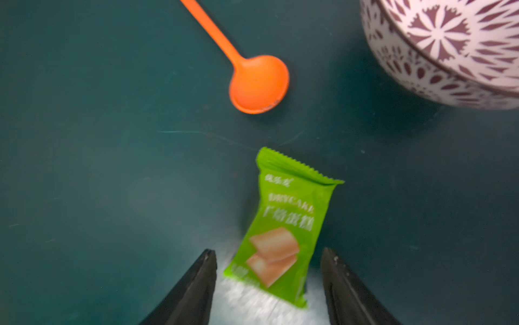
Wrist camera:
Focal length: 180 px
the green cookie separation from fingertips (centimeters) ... 2.2
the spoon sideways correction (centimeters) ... left 0.4
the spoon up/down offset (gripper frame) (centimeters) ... up 7.4
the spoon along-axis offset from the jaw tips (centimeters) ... 7.4
